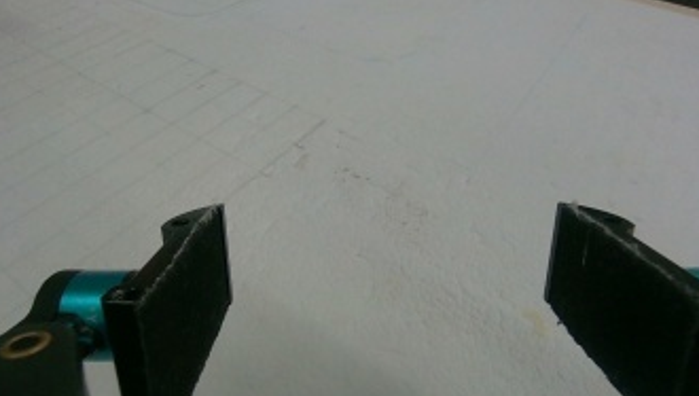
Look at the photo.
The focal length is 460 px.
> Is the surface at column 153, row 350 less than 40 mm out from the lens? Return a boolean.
false
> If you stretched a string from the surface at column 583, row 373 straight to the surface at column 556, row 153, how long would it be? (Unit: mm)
Best guess: 111 mm.
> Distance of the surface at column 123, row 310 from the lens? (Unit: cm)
6.2 cm, roughly.
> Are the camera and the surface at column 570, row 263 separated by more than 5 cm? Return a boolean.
true
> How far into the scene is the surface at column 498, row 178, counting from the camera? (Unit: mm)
The surface at column 498, row 178 sits about 207 mm away.
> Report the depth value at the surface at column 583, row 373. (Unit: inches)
5.7 in from the camera.
